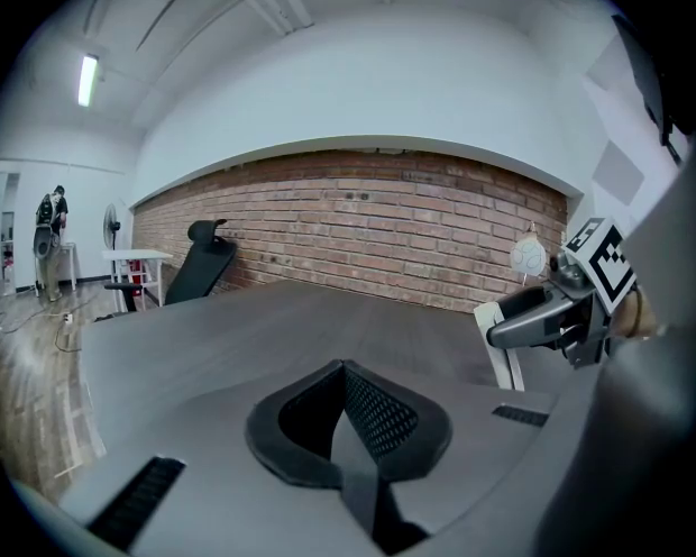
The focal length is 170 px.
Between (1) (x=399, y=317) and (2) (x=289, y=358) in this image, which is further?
(1) (x=399, y=317)

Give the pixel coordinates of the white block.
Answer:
(498,364)

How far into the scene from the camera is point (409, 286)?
72.2 cm

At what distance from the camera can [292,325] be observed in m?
0.379

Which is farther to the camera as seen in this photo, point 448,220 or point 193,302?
point 448,220

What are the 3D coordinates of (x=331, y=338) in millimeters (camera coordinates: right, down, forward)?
(-34, 128, 347)

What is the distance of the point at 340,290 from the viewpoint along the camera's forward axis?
79.6cm

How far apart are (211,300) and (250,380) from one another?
35.9cm

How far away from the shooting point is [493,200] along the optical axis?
581 mm

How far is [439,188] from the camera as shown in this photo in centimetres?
64.0

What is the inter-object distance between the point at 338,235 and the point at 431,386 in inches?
27.22

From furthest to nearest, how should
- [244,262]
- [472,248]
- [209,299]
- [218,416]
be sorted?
[244,262] > [472,248] > [209,299] > [218,416]

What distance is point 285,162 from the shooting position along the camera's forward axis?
80.7 cm

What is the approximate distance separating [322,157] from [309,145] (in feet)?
0.329

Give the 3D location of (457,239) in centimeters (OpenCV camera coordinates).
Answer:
(46.8, -16.5, 64.7)

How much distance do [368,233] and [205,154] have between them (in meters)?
1.293

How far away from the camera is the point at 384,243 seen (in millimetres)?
730

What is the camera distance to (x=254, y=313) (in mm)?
395
